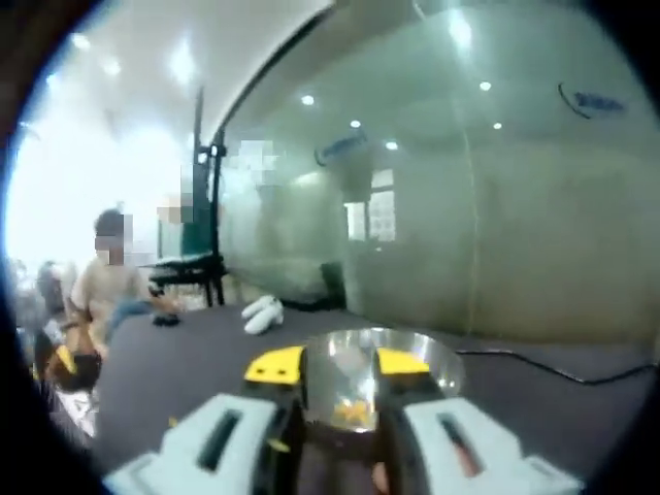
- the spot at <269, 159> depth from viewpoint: 103 centimetres
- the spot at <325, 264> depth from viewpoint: 78 centimetres
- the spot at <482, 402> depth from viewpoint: 19 centimetres
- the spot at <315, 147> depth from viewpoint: 76 centimetres
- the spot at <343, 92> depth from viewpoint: 63 centimetres
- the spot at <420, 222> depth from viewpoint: 51 centimetres
